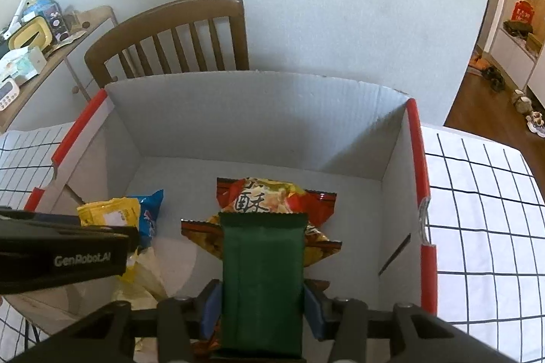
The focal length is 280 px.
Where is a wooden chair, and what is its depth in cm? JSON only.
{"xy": [178, 34], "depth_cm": 66.8}
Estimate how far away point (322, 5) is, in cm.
68.9
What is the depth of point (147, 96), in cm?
23.1
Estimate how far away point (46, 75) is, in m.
0.498
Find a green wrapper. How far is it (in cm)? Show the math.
Position in the image: (262, 277)
Edges: (260, 357), (264, 212)
Apparent size = sqrt((264 - 260)^2 + (357 - 212)^2) = 145 px
Physical size ≈ 7.2 cm
Distance = focal length * physical size / apparent size = 280 * 7.2 / 145 = 13.9 cm
